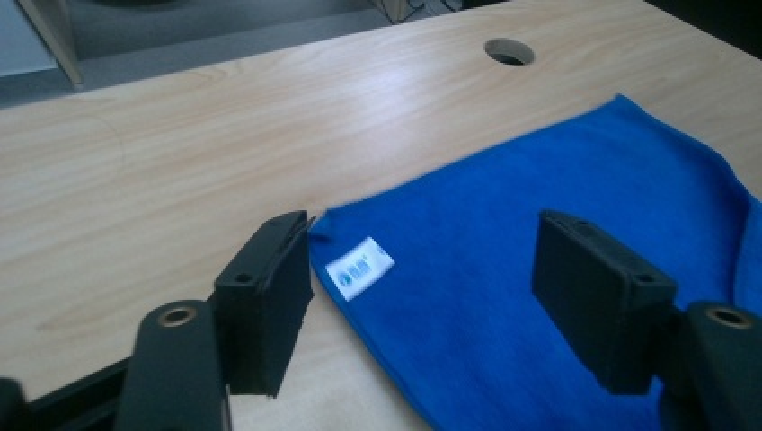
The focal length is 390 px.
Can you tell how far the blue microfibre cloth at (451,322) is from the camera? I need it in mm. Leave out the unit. 198
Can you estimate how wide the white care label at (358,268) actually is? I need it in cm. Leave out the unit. 2.1
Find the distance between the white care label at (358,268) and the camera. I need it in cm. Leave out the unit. 21.3
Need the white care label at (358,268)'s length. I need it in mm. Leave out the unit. 34
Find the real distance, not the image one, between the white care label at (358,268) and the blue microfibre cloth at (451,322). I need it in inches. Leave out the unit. 2.2
